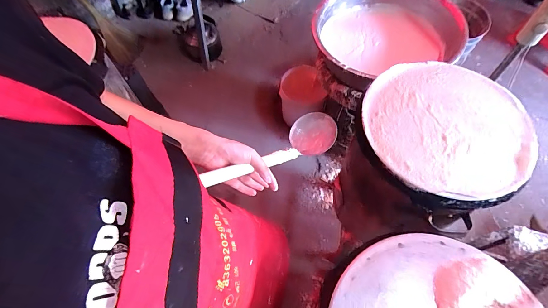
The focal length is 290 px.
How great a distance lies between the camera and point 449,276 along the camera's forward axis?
50.9 cm

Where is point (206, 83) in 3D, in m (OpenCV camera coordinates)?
(-0.457, -0.479, 1.964)

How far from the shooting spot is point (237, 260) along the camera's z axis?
49.5 cm

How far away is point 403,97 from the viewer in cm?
72.5

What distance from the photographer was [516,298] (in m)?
0.49

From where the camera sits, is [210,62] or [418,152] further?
[210,62]

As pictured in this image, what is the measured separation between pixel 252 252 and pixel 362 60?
0.85 metres

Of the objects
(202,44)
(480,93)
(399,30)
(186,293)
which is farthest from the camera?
(202,44)

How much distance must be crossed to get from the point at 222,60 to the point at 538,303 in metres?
2.00

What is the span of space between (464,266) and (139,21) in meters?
2.58

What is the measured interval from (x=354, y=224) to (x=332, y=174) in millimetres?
548

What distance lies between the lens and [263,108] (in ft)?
6.09

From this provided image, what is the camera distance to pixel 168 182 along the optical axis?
0.29m

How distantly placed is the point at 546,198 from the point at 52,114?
6.667 feet

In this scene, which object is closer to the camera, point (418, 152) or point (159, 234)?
point (159, 234)

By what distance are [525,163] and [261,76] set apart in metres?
1.52

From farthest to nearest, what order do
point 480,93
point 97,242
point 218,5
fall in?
point 218,5, point 480,93, point 97,242

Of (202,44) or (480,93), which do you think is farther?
(202,44)

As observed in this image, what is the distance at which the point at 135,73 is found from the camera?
1254mm

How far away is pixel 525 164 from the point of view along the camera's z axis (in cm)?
62.7

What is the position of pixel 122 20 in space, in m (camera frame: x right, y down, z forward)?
(-1.198, -1.056, 2.293)

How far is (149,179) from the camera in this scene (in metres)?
0.27

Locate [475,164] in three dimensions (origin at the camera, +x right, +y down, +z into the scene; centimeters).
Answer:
(43.5, 2.2, 62.8)
